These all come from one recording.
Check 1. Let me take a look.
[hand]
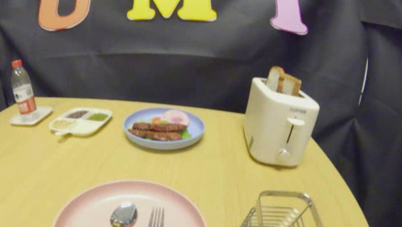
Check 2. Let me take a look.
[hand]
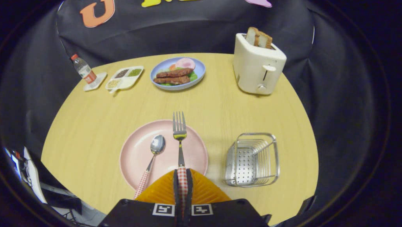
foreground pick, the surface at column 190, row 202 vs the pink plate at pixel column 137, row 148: surface at column 190, row 202
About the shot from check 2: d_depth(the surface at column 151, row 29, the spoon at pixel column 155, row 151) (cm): 23.6
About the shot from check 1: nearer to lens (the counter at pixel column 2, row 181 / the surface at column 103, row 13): counter at pixel column 2, row 181
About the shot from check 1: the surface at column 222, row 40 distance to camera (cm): 74.0
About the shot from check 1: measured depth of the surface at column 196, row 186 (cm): 33.2
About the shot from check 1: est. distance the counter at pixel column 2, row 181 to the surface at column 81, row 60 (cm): 65.8
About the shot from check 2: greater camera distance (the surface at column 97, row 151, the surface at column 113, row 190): surface at column 97, row 151
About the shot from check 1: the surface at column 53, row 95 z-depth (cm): 76.5
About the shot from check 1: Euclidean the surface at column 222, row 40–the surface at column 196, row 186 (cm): 62.5
